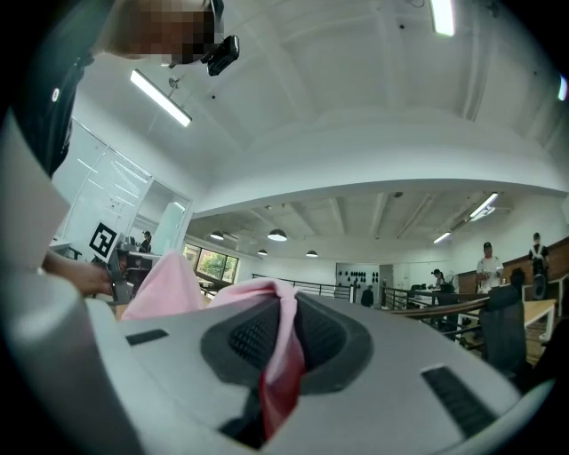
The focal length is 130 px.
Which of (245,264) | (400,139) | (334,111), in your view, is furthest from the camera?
(245,264)

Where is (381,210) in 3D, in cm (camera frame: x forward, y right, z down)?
(402.2, 313.6, -55.8)

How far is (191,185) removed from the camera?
2662 millimetres

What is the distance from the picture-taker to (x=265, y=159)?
89.23 inches

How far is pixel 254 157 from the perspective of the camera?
97.72 inches

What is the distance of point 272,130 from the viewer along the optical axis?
238.4cm

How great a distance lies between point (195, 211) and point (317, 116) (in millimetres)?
3230

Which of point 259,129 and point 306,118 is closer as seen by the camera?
point 306,118

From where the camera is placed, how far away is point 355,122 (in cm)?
170.2

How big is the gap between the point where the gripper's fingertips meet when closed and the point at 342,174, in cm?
158.6

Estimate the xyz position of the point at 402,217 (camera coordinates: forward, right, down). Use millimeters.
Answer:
(4180, 4251, -351)

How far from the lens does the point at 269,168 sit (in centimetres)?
207.7

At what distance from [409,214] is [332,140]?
172.15 inches

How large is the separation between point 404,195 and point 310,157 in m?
3.376

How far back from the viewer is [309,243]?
7.042 meters

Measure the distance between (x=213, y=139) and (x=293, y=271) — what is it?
6.310 metres

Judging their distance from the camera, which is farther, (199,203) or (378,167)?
(199,203)

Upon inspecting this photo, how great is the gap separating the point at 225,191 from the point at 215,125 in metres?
1.416

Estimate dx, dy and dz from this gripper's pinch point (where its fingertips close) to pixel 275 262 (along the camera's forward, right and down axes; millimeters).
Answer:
(6940, -764, 1891)

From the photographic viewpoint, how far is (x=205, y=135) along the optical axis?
2449mm

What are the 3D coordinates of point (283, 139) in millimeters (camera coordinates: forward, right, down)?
(2333, -124, -1701)

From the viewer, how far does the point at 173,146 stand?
2.266 m

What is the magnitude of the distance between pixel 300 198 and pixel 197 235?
567.6 cm

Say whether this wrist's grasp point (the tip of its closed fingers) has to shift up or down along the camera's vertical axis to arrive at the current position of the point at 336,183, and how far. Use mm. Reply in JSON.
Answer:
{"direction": "up", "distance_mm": 531}

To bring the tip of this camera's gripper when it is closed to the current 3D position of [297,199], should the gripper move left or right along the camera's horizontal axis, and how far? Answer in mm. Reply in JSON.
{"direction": "right", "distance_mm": 112}

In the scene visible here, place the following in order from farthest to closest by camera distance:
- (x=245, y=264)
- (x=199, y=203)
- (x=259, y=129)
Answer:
(x=245, y=264) → (x=199, y=203) → (x=259, y=129)

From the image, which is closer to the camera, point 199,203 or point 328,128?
point 328,128
